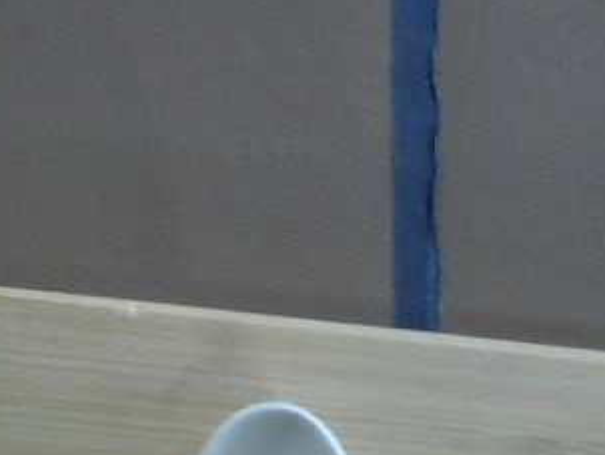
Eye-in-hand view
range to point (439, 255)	188 millimeters.
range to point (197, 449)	161 millimeters.
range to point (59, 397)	158 millimeters.
